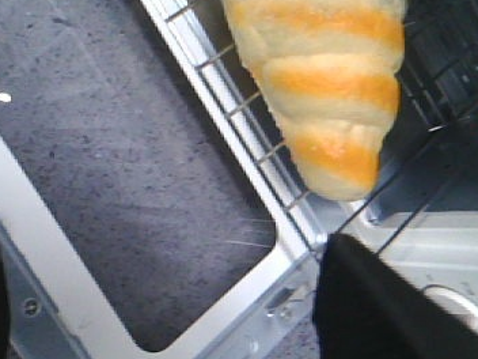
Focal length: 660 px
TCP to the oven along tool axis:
7.8 in
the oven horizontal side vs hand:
Left
